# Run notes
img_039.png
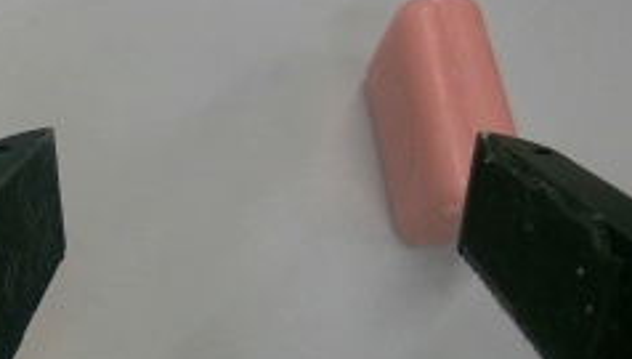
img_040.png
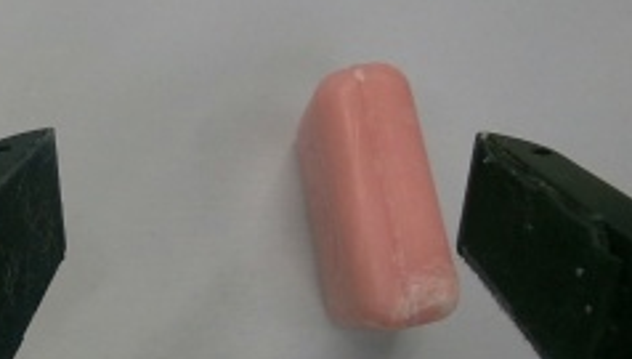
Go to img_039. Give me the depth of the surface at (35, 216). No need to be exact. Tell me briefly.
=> Depth: 9 cm.
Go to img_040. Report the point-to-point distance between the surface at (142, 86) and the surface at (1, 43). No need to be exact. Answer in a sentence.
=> They're about 6 cm apart.
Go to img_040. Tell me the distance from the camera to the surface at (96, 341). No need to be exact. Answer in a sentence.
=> I'd say 19 cm.
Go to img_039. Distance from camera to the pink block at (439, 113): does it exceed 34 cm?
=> No
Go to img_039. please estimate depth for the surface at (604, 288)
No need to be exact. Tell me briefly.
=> Roughly 8 cm.
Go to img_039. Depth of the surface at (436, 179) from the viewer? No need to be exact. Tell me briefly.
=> Somewhere near 19 cm.
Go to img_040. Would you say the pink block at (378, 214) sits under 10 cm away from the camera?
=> No
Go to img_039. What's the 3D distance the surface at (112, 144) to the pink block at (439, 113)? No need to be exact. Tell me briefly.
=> 12 cm
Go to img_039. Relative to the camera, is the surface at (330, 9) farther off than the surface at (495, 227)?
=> Yes
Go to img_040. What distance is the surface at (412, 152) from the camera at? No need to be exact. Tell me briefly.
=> About 17 cm from the camera.
